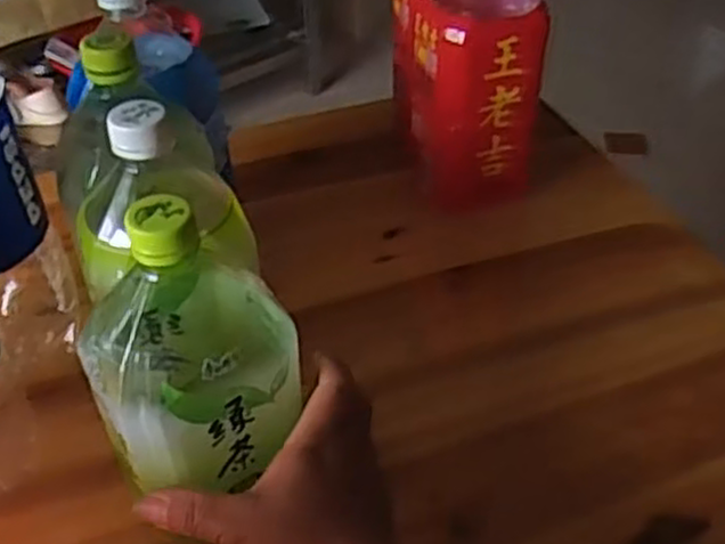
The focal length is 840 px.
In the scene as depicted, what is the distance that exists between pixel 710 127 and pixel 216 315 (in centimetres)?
219.0

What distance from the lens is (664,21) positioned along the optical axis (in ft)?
7.935

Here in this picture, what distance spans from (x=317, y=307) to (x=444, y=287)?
9.7 cm

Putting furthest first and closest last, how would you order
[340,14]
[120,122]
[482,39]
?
1. [340,14]
2. [482,39]
3. [120,122]

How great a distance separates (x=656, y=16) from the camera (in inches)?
96.06

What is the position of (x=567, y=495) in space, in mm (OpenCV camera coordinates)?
(119, 130, 483)

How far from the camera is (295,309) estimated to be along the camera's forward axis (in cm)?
60.6

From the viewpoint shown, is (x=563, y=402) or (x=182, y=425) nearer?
(x=182, y=425)

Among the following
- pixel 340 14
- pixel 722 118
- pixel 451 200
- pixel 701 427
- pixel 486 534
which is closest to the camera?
pixel 486 534

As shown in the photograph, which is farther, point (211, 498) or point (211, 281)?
point (211, 281)

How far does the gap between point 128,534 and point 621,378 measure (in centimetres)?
33.0

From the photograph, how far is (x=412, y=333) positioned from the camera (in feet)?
1.961

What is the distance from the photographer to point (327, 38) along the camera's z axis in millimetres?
1938

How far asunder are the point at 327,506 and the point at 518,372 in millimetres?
235

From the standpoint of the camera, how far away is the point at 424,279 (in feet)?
2.085

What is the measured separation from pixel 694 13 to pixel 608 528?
7.376ft

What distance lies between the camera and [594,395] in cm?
55.2

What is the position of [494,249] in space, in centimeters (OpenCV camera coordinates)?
(10.1, -1.7, 65.2)

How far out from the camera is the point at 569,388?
0.558 metres

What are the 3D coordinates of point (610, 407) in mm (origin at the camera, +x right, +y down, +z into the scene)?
(161, 88, 542)

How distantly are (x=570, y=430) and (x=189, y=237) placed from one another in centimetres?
28.9

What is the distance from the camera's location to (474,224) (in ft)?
2.202

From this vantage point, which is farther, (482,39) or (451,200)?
(451,200)
